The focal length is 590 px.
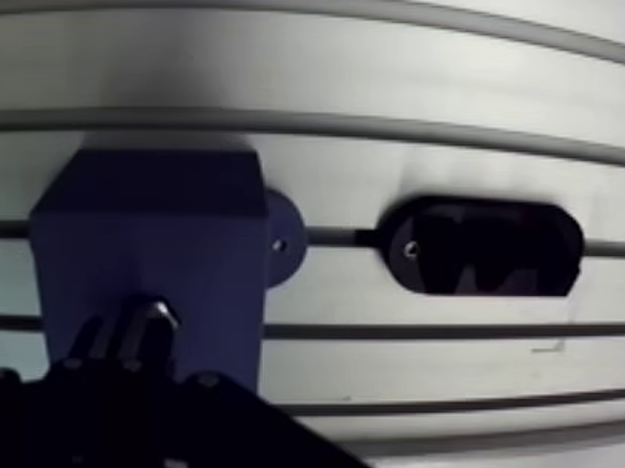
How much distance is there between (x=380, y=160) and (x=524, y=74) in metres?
0.076

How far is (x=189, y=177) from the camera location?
0.204 m

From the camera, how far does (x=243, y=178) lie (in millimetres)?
207

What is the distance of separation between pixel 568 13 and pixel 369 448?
24.8 centimetres

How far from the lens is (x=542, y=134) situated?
0.828ft

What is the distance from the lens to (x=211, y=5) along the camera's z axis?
0.216 meters

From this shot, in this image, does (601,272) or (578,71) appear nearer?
(578,71)

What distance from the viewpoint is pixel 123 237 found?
6.73 inches

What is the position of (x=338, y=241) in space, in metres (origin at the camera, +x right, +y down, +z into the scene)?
(0.012, 0.003, 0.268)

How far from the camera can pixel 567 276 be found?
24.1cm

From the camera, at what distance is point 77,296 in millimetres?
175

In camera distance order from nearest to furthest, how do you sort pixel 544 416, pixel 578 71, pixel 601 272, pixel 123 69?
pixel 123 69 < pixel 578 71 < pixel 601 272 < pixel 544 416

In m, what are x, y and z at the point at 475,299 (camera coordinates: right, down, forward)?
(0.082, 0.032, 0.286)

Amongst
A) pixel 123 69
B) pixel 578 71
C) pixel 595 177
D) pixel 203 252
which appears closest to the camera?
pixel 203 252

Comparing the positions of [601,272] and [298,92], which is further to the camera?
[601,272]

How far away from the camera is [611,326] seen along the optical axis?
0.314 metres

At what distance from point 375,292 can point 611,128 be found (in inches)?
5.61

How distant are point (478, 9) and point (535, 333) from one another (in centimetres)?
17.3

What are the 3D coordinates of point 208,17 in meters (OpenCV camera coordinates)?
(-0.038, -0.084, 0.214)

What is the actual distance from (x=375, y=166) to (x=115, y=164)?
10.7cm

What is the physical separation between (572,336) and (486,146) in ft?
0.419

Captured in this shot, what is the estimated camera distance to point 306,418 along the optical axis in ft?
0.996

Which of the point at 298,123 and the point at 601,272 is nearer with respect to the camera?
the point at 298,123
